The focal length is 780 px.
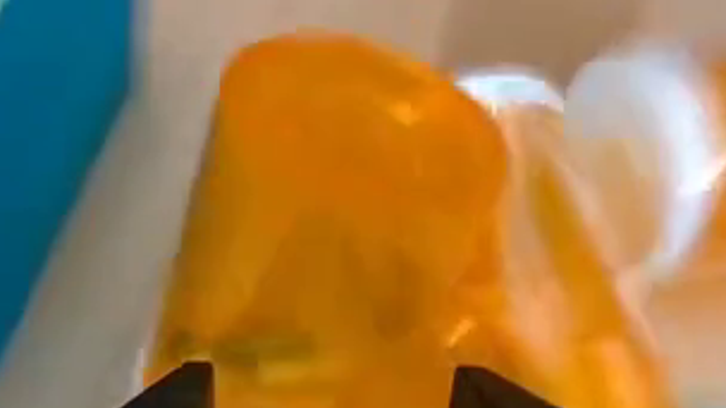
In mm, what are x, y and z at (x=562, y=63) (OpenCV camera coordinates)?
(49, -35, 206)

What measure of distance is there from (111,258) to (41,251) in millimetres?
14

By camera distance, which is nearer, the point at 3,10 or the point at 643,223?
the point at 3,10

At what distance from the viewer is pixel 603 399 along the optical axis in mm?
136

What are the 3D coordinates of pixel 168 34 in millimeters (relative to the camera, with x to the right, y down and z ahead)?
(-50, -43, 196)

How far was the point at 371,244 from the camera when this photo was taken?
12.6 cm

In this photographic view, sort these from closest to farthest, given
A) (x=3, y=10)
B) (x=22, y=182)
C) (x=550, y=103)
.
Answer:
(x=3, y=10)
(x=22, y=182)
(x=550, y=103)

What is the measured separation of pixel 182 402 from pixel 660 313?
118mm

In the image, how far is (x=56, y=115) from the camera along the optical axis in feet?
0.477

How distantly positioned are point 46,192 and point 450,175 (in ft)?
0.264

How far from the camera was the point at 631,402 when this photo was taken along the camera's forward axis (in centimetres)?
13.8

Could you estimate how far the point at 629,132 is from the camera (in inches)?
5.91

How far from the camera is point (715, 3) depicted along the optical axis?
0.224 m

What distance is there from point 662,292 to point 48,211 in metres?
0.132

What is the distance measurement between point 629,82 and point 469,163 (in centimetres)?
3.8

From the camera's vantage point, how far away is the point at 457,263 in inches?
5.12

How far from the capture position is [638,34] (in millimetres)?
214

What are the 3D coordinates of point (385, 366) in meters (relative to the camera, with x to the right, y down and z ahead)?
(0.003, 0.027, 0.128)

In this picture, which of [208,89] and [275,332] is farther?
[208,89]

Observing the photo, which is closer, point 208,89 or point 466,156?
point 466,156

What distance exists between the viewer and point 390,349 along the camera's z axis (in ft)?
0.419

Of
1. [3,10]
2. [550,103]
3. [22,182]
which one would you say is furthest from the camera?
[550,103]
